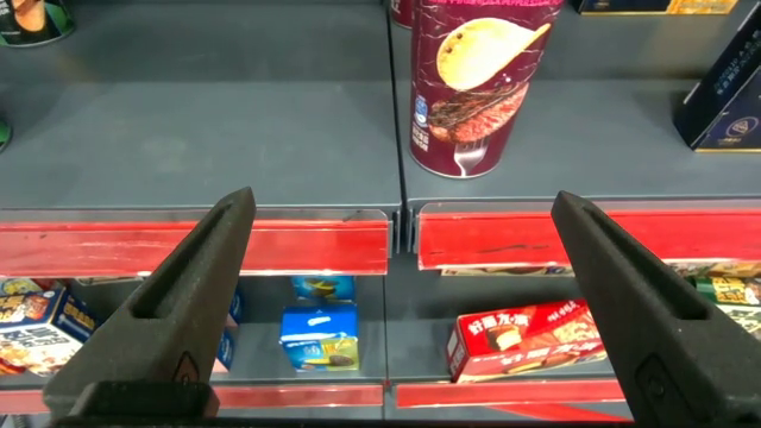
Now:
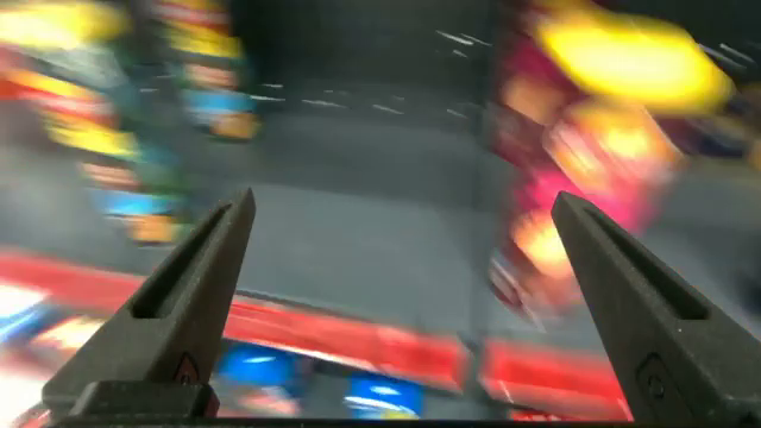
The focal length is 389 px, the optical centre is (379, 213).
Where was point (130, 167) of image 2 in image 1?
out of view
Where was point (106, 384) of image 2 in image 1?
on the gripper
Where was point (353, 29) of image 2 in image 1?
out of view
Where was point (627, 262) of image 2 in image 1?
on the gripper
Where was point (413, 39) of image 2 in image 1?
out of view
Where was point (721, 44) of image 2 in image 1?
out of view
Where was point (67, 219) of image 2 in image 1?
out of view
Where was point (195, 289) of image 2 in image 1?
on the gripper
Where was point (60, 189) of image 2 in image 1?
out of view
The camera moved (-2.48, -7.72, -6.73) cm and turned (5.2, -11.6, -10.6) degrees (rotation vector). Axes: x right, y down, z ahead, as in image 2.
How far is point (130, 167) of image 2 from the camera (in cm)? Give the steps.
Same point in image 1: out of view, so can't triangulate
Depth by eye ≈ 32.2 cm
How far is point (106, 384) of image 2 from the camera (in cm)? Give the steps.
Same point in image 1: it moves with the camera, so can't triangulate
Depth by eye ≈ 6.1 cm
